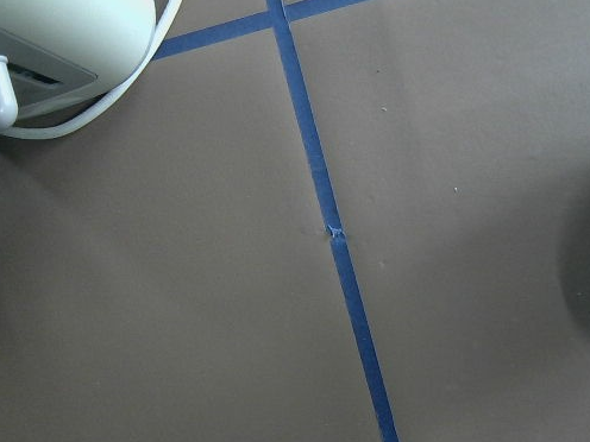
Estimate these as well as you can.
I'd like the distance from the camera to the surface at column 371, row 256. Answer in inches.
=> 13.2 inches.
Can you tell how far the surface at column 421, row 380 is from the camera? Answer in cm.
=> 33.6 centimeters.
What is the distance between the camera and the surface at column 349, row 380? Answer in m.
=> 0.339 meters.
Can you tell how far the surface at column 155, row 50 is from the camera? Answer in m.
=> 0.333 meters.
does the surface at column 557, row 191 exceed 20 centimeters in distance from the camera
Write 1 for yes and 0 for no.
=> 1
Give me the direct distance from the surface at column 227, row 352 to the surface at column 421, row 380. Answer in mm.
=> 121 millimeters.
